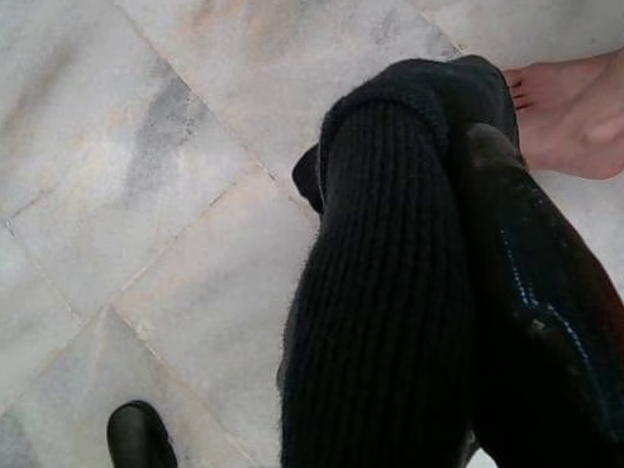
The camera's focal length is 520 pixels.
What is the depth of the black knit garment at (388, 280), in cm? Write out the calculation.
Physical size ≈ 2.1 cm
Opposite edges: (301, 280), (467, 280)
Apparent size = 467 - 301 = 166 px
Distance from the camera = focal length × physical size / apparent size = 520 × 2.1 / 166 = 6.6 cm
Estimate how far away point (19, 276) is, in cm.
68.0
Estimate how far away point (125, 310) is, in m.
0.661
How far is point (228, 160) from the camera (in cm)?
69.9
